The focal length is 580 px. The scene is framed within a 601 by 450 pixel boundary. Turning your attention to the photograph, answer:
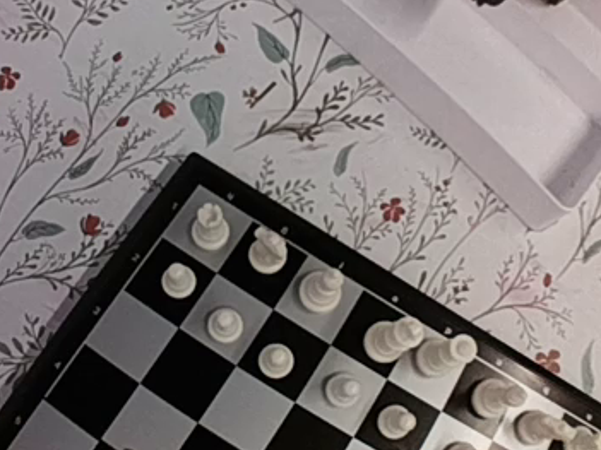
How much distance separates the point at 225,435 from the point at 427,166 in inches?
7.16

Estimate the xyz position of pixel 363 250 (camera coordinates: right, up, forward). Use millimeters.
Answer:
(33, -13, 304)

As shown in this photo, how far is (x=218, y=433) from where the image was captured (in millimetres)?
248

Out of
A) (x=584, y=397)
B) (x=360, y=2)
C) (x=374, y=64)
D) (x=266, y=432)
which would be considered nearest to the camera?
(x=266, y=432)

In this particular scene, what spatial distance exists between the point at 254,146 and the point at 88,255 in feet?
0.35

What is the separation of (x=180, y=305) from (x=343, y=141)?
0.13 meters

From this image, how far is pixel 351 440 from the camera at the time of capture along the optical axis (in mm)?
255

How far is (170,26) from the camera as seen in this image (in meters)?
0.33

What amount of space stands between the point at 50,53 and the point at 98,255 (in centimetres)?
13.1

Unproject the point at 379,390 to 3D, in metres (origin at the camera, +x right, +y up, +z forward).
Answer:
(0.037, -0.077, 0.264)

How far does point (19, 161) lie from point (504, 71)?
0.987ft

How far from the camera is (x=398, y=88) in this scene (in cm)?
33.1

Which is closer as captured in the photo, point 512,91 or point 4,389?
point 4,389

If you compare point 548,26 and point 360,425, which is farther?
point 548,26

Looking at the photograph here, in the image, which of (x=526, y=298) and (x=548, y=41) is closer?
(x=526, y=298)

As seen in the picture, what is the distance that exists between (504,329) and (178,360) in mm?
171

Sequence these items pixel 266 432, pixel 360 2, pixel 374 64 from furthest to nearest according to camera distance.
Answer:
pixel 360 2 > pixel 374 64 > pixel 266 432

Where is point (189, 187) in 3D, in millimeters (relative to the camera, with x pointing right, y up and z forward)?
(-55, 19, 285)

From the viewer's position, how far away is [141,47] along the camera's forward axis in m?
0.33

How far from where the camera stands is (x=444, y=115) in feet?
1.04

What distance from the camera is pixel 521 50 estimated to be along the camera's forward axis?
1.193ft

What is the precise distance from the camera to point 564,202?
0.32 meters

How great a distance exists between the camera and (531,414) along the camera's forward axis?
10.40 inches
